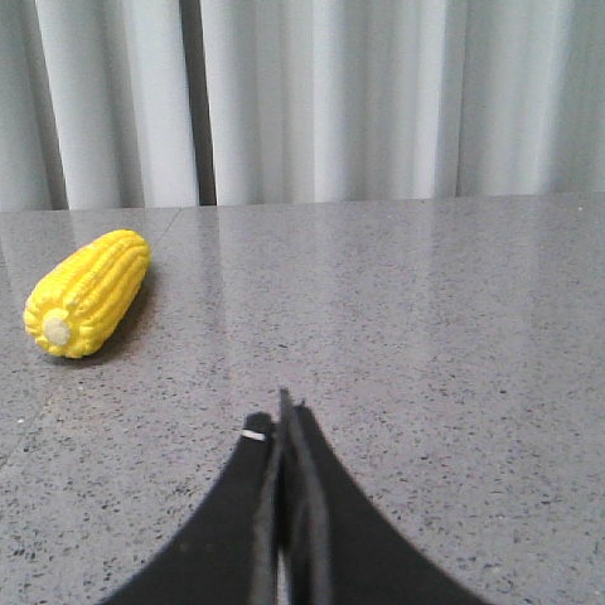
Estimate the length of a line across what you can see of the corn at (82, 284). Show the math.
Real span ≈ 5.1 cm
Edges: (61, 263), (120, 321)
Span in the image = √((120 − 61)² + (321 − 263)²) = 83 px
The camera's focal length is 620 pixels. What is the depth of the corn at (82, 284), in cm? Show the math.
Depth = focal length × real span ÷ span in the image = 620 × 5.1 ÷ 83 = 38.1 cm
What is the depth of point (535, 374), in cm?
32.9
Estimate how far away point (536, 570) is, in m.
0.211
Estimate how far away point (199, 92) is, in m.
0.688
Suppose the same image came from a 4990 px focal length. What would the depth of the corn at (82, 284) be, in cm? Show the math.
Depth = focal length × real span ÷ span in the image = 4990 × 5.1 ÷ 83 = 306.6 cm
